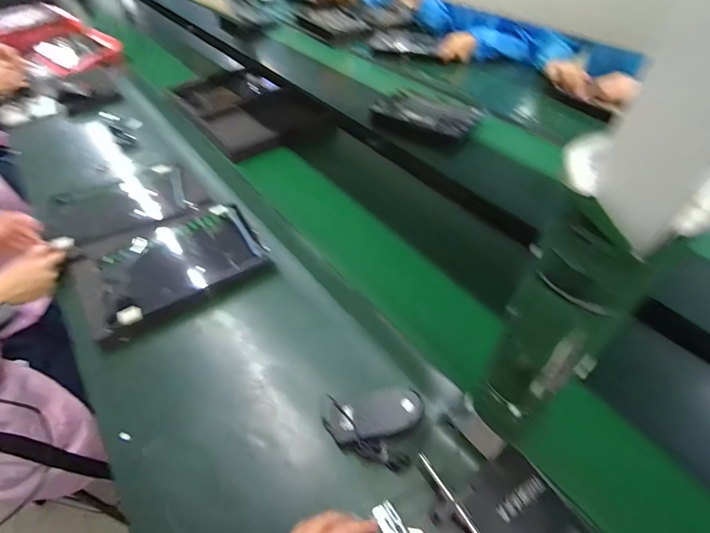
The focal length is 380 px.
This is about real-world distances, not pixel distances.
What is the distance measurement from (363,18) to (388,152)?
0.891 m

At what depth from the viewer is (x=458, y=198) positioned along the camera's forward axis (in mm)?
888

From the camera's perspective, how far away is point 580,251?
0.201m

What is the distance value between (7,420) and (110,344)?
28.2cm

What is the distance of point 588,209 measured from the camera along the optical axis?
0.185m

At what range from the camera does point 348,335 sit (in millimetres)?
633

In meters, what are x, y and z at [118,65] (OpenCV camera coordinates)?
(-0.811, -0.691, 1.315)

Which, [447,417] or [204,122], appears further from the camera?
[204,122]

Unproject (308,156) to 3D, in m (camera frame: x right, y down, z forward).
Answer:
(-0.114, -0.273, 0.946)

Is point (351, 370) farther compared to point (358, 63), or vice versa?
point (358, 63)

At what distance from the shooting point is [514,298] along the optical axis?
0.270 meters

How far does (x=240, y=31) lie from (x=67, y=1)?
613mm

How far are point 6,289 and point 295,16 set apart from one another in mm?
1338

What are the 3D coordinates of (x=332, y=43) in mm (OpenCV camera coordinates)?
(-82, -821, 1412)

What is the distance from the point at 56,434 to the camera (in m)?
0.724

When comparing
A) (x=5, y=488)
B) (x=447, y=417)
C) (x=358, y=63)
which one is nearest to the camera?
(x=447, y=417)

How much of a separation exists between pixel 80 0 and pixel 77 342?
1.443m

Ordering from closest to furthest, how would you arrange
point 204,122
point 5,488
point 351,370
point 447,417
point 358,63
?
point 447,417, point 351,370, point 5,488, point 204,122, point 358,63

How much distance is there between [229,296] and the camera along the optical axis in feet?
2.061

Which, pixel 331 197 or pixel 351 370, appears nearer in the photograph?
pixel 351 370

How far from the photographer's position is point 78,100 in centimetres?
108.9

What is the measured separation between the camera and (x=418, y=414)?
0.433m

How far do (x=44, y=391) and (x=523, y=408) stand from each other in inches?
32.52
